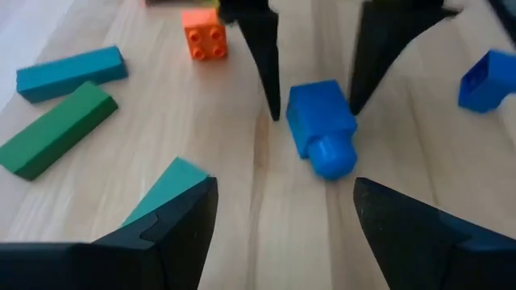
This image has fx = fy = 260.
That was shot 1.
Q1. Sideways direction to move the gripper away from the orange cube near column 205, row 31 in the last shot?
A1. right

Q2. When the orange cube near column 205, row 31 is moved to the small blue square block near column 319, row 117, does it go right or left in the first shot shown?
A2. right

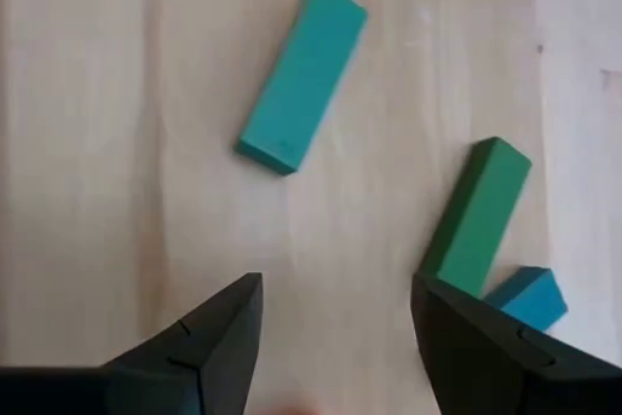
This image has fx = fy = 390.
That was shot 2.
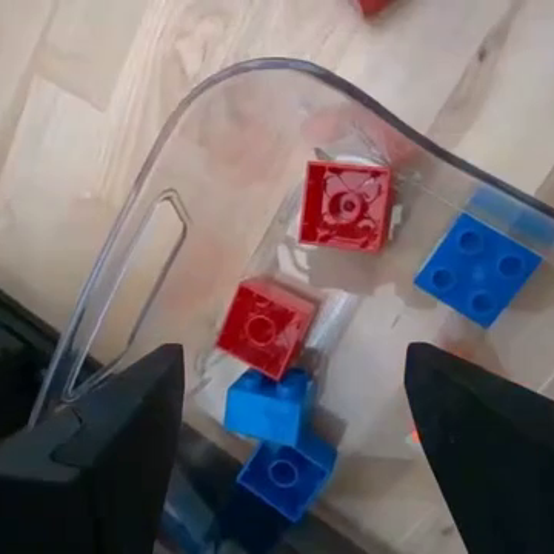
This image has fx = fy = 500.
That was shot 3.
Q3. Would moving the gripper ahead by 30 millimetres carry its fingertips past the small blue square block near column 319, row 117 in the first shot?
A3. no

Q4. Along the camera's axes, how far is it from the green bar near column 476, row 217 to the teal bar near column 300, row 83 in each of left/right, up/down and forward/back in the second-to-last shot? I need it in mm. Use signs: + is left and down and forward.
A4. 76, -49, -25

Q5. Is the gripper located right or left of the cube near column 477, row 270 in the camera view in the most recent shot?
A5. left

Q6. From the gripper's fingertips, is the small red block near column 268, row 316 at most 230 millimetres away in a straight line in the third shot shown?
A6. yes

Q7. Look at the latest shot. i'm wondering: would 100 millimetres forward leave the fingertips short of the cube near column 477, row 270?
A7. no

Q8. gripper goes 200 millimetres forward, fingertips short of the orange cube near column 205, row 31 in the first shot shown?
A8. no

